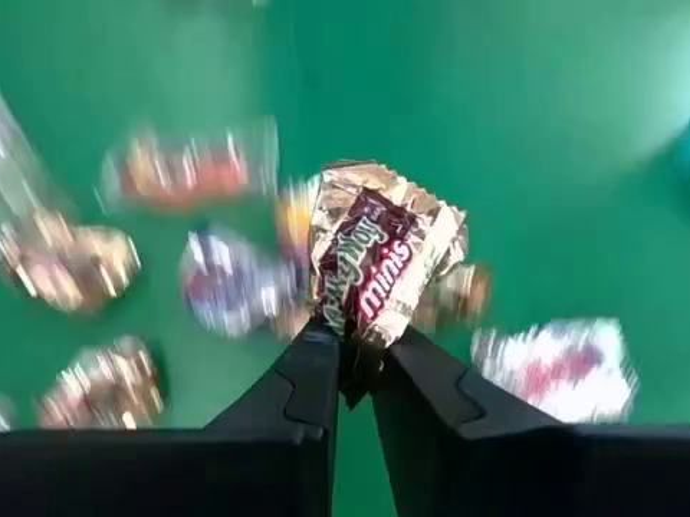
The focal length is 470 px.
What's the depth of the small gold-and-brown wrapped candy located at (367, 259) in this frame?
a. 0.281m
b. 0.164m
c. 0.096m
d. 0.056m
c.

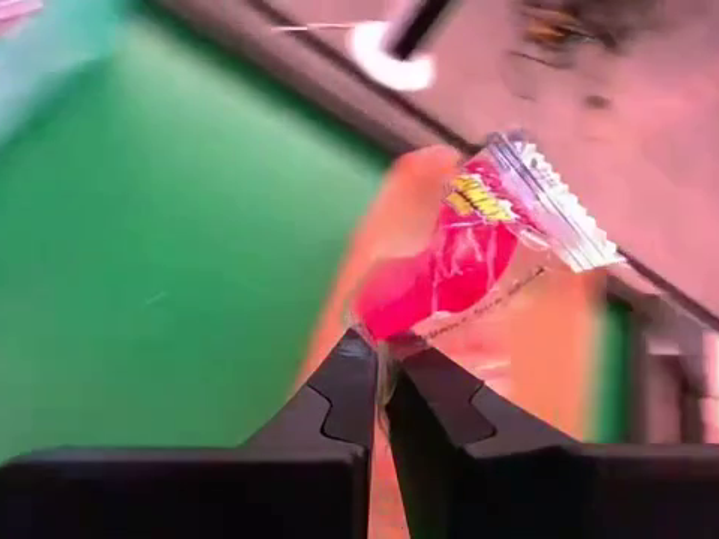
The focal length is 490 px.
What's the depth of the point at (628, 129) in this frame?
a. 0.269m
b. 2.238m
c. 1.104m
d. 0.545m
b.

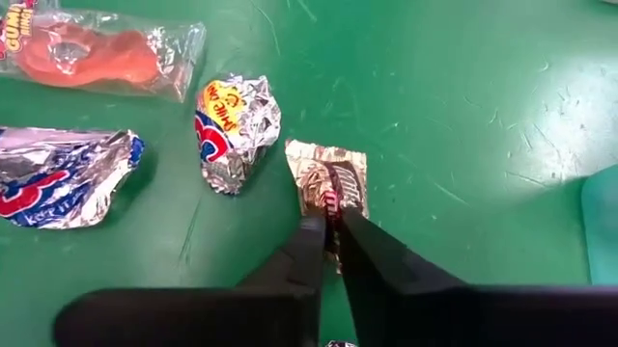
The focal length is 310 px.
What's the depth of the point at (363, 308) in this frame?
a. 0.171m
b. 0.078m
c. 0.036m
b.

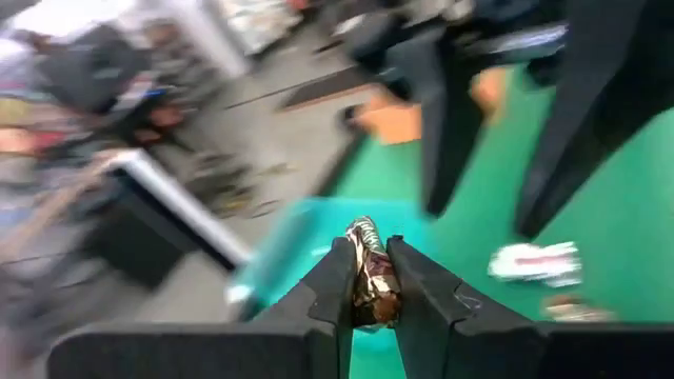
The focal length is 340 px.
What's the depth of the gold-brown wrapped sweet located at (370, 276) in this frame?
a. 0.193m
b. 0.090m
b.

